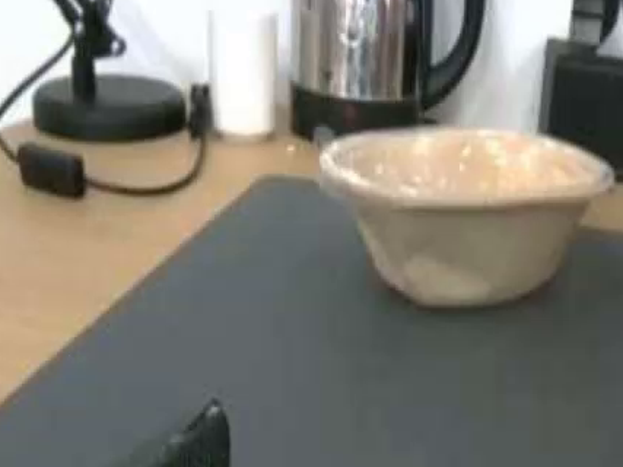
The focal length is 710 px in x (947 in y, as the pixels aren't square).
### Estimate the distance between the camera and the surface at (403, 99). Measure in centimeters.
Roughly 78.3 cm

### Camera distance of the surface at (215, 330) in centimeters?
Roughly 43.2 cm

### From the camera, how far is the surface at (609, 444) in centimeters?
Roughly 33.3 cm

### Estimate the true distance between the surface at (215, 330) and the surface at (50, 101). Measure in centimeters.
Roughly 41.2 cm

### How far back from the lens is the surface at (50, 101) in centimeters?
Roughly 77.1 cm

